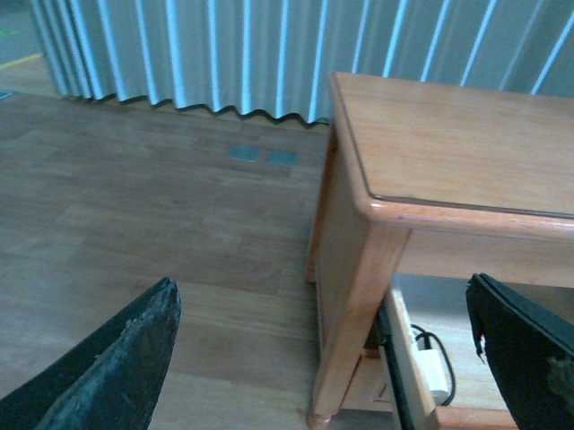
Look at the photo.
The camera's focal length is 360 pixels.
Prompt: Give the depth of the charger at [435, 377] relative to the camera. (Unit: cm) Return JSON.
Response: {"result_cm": 35.4}

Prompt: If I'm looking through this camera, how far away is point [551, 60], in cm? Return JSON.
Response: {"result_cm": 143.4}

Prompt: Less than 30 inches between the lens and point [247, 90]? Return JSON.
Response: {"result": false}

